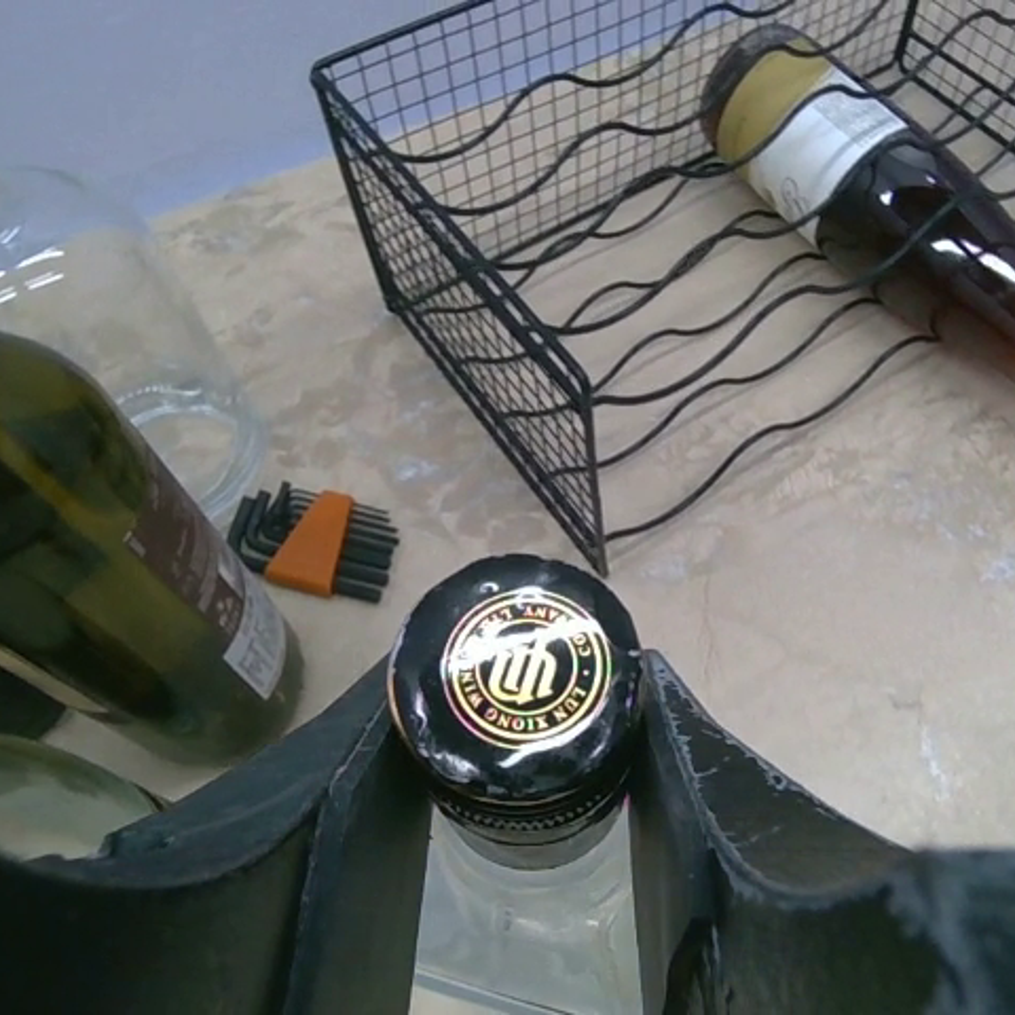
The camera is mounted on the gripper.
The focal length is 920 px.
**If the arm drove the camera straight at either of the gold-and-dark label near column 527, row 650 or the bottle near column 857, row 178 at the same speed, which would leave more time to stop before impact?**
the bottle

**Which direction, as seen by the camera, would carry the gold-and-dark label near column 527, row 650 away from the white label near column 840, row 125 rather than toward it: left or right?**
left

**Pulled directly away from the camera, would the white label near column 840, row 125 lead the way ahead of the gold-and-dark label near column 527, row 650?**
yes

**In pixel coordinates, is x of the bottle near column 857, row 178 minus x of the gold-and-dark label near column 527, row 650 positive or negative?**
positive

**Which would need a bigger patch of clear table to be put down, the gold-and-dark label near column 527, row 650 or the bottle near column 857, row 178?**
the bottle

